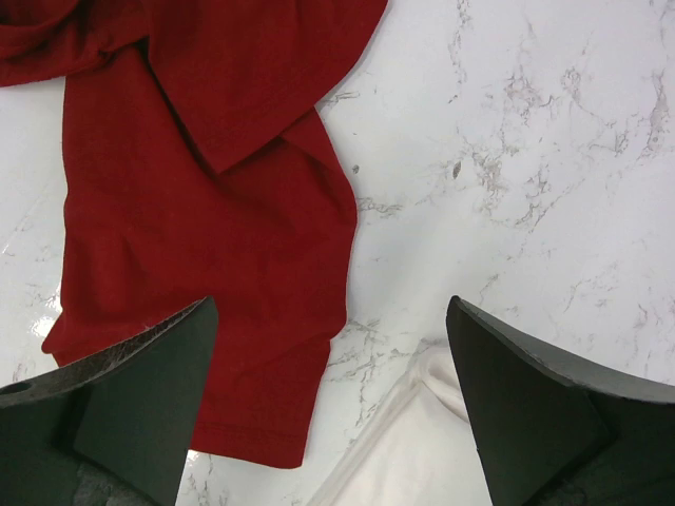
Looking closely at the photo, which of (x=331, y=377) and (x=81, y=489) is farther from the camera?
(x=331, y=377)

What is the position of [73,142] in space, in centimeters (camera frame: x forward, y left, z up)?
(26.4, 17.0, 7.2)

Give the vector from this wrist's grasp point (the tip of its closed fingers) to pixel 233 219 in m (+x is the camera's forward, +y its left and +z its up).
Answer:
(0.133, 0.068, 0.044)

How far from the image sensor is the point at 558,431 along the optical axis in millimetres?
77

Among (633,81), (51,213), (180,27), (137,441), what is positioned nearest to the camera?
(137,441)

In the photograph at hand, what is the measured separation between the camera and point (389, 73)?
1.035 ft

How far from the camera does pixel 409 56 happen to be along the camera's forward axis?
1.039 ft

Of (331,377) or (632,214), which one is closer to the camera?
(331,377)

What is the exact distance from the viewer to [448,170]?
0.324 metres

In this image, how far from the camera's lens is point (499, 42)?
0.325m

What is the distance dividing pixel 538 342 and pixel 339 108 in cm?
25.2

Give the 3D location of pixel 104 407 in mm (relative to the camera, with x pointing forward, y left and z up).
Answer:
(79, 45, -30)

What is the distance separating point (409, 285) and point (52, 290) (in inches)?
10.37

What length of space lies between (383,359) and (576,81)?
0.275m

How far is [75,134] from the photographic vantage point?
0.265m

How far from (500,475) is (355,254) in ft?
0.726

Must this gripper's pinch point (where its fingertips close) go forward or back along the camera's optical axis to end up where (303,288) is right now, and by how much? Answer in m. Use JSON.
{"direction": "forward", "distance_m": 0.146}

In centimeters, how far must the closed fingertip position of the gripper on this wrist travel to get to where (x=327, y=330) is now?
15.5

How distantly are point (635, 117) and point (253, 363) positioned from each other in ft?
1.204

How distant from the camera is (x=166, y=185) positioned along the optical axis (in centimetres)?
26.9

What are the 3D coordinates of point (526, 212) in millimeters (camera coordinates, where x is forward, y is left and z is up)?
(333, -155, 34)

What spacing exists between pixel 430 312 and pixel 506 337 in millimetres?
225

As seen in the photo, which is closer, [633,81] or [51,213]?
[51,213]

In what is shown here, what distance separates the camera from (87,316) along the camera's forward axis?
26.0 cm

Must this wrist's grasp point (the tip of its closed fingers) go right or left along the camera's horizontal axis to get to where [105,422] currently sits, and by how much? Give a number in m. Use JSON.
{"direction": "left", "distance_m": 0.043}

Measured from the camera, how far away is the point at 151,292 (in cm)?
27.1

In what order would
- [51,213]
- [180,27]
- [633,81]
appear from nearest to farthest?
1. [180,27]
2. [51,213]
3. [633,81]
